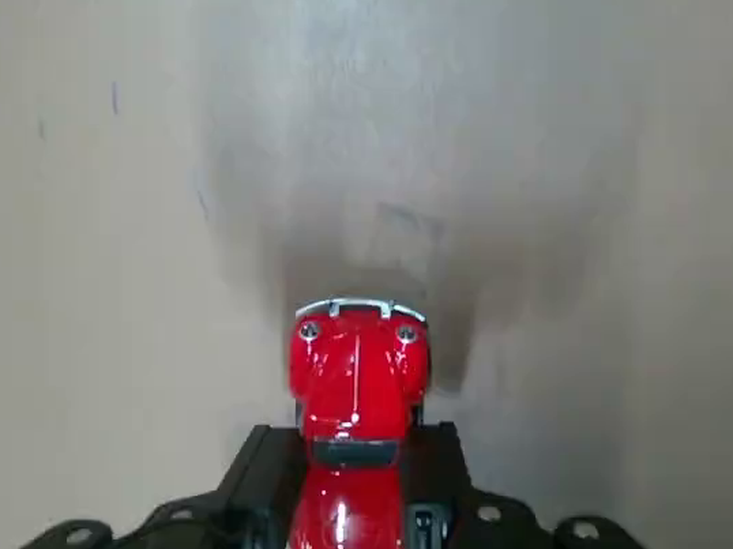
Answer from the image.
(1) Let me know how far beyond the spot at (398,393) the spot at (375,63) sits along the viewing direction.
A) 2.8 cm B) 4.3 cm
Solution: A) 2.8 cm
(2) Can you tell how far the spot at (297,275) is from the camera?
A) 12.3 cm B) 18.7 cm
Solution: B) 18.7 cm
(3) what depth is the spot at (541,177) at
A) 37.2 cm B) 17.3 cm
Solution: B) 17.3 cm
